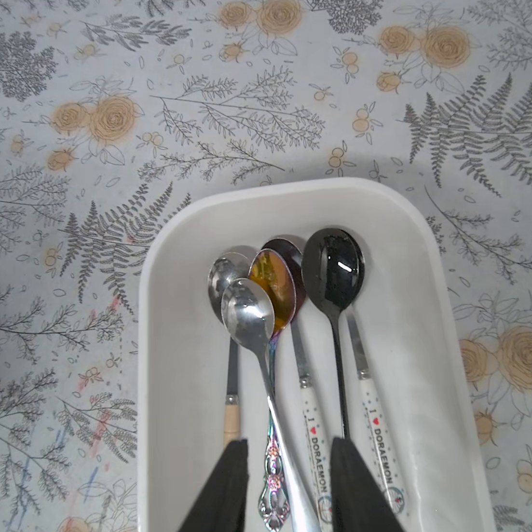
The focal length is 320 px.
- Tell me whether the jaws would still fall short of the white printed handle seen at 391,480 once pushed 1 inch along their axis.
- Yes.
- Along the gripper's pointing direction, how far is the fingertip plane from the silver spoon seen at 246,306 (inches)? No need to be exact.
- Approx. 5 inches.
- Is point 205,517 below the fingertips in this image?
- Yes.
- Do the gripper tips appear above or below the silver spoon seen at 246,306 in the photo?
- Below.
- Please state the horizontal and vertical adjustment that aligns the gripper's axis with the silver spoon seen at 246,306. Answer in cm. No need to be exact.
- Left by 3 centimeters / down by 3 centimeters.
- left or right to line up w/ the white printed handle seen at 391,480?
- Right.
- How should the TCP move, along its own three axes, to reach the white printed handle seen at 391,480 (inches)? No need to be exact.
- Right by 2 inches / down by 4 inches / forward by 2 inches.
